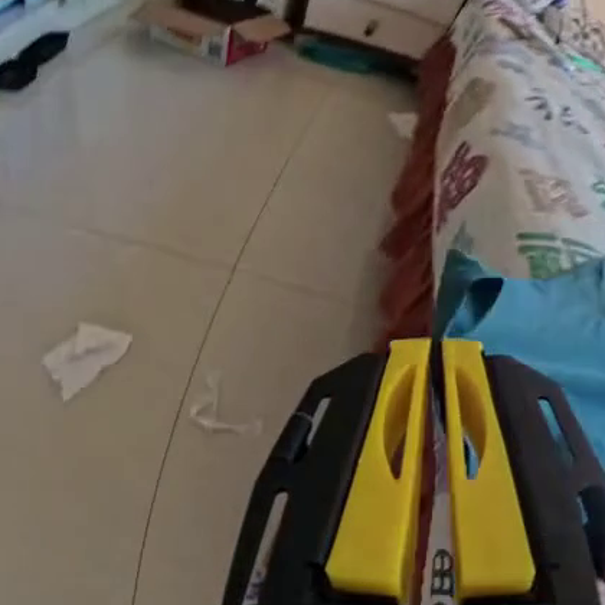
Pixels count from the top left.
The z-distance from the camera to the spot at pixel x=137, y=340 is 70.0 cm.
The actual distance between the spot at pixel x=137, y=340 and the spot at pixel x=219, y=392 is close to 17.6 cm.
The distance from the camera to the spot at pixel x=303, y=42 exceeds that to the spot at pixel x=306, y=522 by 125.8 cm.
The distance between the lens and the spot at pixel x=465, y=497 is 6.6 cm.
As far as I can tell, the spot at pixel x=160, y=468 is 58.9 cm from the camera.
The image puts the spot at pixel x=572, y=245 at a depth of 29.9 cm.
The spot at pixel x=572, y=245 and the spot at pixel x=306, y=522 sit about 34.2 cm from each other.
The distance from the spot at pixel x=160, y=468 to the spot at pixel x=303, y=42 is 139.6 cm.
